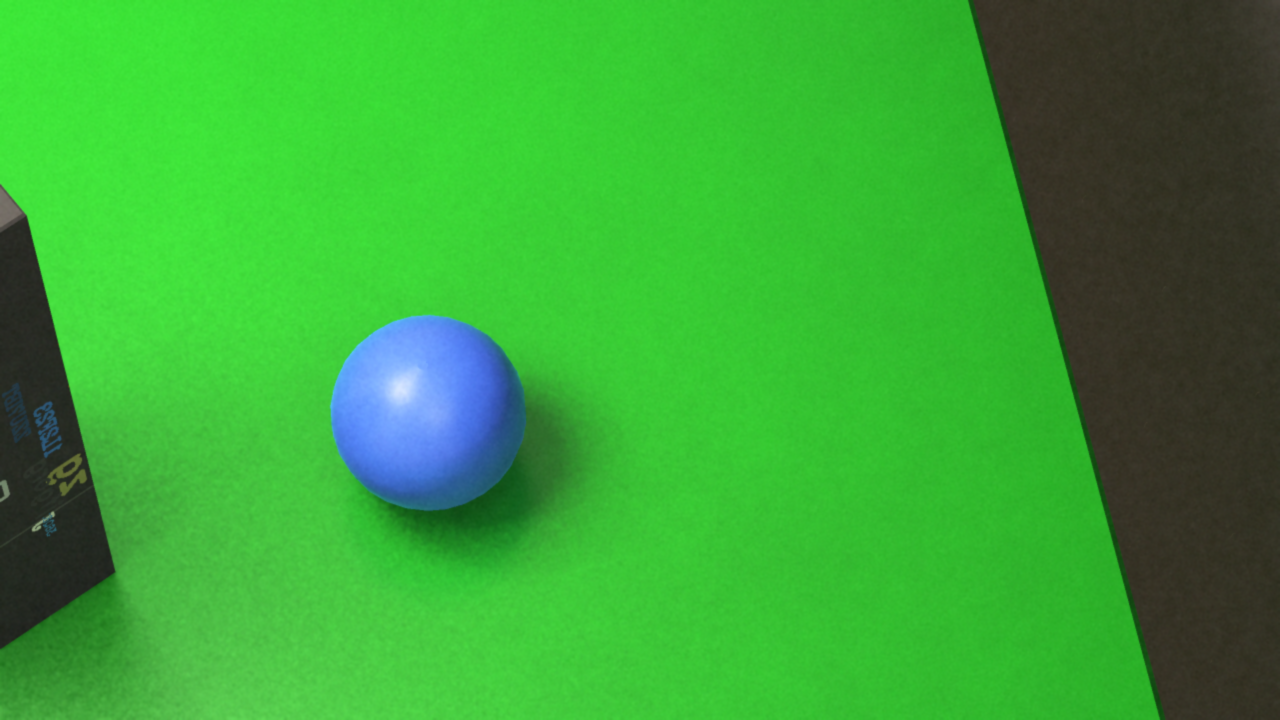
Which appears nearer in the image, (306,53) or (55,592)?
(55,592)

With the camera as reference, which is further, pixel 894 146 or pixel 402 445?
pixel 894 146

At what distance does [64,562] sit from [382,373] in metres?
0.107

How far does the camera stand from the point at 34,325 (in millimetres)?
1350

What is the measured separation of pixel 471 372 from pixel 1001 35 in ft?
2.706

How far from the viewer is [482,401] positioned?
1453 millimetres

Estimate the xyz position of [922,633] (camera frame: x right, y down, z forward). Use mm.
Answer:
(82, 79, 1469)

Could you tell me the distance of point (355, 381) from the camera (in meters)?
1.458

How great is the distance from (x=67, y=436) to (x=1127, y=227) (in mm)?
699

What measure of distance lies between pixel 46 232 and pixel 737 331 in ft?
0.698

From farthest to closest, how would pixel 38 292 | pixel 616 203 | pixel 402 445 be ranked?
pixel 616 203
pixel 402 445
pixel 38 292

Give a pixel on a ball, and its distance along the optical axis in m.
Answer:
(428, 413), 1.447 m

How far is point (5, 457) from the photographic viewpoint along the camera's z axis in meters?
1.392

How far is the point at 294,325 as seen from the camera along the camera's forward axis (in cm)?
152.4

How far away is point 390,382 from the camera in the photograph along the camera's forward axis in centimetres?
145.1

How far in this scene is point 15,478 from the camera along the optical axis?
55.28 inches

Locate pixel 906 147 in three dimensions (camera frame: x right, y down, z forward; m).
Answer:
(0.081, -0.065, 1.550)

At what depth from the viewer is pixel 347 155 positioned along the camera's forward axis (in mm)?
1553
